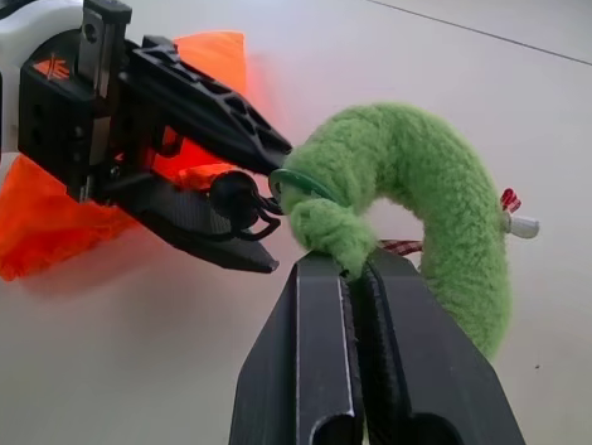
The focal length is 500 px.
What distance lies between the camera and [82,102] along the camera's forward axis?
0.170 m

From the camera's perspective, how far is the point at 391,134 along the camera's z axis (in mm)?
121

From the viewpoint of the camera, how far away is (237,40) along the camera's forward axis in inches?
13.45

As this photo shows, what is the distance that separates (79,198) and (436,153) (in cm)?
13.5

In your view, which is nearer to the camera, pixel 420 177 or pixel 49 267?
pixel 420 177

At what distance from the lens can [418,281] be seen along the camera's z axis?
7.8cm

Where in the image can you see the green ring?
[412, 208]

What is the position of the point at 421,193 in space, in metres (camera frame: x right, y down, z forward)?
(0.030, -0.007, 0.119)

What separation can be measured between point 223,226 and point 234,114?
0.144ft

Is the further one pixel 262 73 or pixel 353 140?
pixel 262 73

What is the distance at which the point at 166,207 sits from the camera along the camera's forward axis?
193 millimetres

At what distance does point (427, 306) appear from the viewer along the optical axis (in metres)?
0.072

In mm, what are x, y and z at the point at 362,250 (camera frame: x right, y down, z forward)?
(12, 5, 93)

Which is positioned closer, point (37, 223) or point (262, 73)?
point (37, 223)

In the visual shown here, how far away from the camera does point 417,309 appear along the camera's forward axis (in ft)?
0.234

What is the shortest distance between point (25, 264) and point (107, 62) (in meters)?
0.118

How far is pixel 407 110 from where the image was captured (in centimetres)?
12.0

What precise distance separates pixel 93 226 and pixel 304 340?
203mm
